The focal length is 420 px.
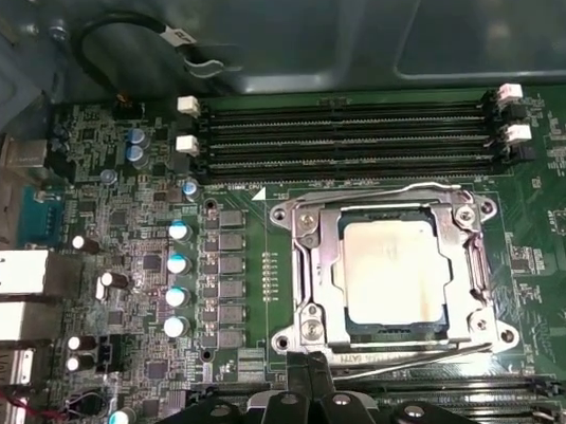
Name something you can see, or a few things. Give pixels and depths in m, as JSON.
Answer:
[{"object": "cpu cover", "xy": [327, 264], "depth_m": 0.179}]

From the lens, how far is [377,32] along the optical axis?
170mm

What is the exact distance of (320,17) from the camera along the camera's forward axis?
16.3 cm

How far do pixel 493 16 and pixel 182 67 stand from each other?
0.432ft

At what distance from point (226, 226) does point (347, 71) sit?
92mm

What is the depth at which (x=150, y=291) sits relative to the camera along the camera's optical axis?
185mm

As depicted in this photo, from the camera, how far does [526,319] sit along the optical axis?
17.6cm

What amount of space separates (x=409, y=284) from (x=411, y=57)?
0.101 meters

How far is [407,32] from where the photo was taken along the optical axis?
6.71 inches

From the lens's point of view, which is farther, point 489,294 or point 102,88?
point 102,88

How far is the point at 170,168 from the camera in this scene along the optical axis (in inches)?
7.88

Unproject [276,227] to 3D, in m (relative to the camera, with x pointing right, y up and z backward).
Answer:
(-0.003, -0.007, -0.190)

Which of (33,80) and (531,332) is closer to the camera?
(33,80)

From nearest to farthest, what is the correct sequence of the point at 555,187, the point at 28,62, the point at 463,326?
the point at 28,62 < the point at 463,326 < the point at 555,187

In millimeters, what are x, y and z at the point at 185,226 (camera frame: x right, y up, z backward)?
(-43, -6, -183)

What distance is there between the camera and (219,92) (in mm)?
209

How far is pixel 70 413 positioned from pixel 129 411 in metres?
0.022

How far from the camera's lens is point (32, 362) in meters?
0.164
